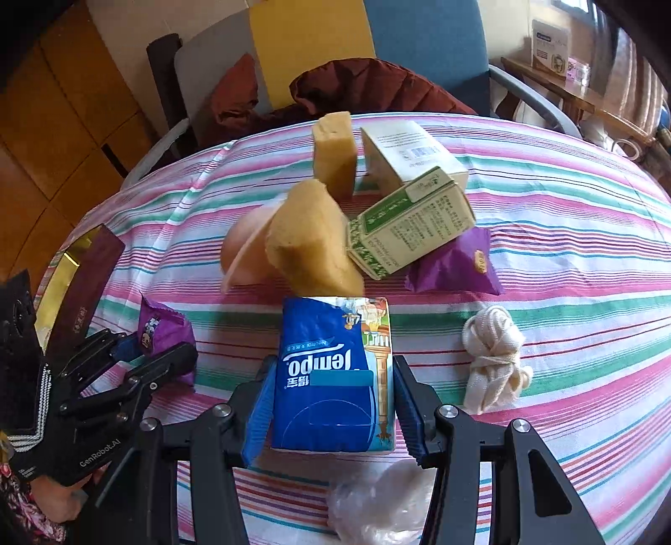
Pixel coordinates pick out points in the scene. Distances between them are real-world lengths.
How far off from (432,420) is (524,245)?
16.4 centimetres

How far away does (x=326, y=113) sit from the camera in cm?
44.4

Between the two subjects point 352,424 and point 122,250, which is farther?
point 122,250

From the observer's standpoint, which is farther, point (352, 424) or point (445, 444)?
point (352, 424)

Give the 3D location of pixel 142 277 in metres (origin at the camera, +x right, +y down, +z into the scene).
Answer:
(-0.216, -0.017, 0.230)

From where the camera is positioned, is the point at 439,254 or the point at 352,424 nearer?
the point at 352,424

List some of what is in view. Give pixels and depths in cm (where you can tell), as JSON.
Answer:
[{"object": "dark red box", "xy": [84, 290]}, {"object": "blue Tempo tissue pack", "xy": [332, 377], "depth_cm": 10.2}, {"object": "knotted white cloth", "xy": [494, 356], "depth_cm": 10.7}, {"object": "packet", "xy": [163, 328], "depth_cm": 13.7}, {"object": "clear bag", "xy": [377, 504]}]

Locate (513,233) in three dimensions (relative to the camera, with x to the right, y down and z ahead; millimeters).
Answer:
(143, -47, 164)

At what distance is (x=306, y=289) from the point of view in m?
0.140

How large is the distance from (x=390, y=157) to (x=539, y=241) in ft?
0.452

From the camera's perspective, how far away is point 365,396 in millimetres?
98

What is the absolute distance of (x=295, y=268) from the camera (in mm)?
125

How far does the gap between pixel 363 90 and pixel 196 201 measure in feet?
1.228

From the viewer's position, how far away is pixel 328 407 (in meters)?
0.095

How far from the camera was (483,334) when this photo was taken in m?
0.115

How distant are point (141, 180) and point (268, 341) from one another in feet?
1.827

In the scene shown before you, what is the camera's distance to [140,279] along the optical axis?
22.9cm

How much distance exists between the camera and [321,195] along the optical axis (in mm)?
136
